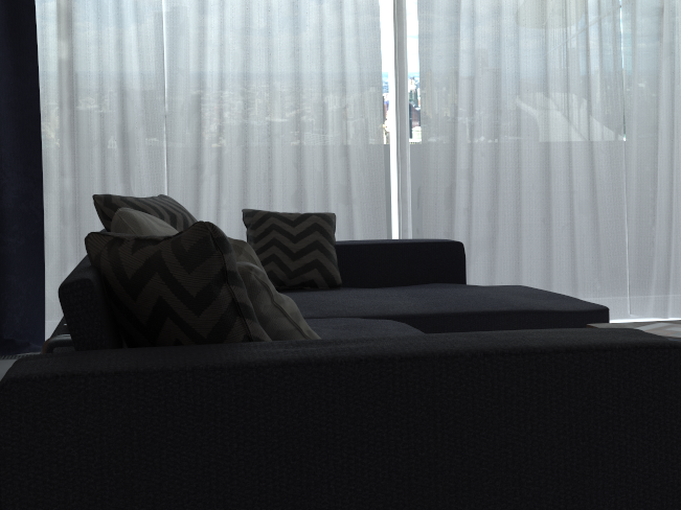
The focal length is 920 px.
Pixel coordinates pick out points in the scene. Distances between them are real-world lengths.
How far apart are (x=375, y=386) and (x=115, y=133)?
136 inches

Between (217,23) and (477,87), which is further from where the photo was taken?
(477,87)

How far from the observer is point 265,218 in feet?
12.9

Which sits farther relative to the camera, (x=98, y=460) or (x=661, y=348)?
(x=661, y=348)

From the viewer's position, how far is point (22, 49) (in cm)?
427

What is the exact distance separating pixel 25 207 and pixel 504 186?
7.94ft

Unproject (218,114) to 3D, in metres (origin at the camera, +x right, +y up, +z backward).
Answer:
(-0.61, 0.70, -4.54)

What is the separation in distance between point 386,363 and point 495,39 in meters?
3.72

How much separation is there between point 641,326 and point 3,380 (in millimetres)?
1821

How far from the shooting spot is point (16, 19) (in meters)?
4.25

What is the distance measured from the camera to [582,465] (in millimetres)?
1386

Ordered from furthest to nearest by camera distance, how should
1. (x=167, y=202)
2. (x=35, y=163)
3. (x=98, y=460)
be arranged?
(x=35, y=163)
(x=167, y=202)
(x=98, y=460)

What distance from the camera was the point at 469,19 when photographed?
4743 millimetres

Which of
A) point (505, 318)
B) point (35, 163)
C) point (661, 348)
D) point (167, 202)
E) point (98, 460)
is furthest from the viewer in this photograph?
point (35, 163)

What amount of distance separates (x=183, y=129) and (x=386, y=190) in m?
1.11

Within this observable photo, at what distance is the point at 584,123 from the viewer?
4896mm

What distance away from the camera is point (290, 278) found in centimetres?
380

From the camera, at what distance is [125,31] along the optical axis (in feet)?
14.5

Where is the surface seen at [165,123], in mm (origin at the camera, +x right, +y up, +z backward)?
(-862, 647, -4485)

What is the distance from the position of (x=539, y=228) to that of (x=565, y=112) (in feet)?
2.04

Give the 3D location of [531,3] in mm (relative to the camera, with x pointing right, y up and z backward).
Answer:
(997, 1313, -4820)

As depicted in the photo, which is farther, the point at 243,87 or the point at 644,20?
the point at 644,20

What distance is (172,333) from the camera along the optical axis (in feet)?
4.93
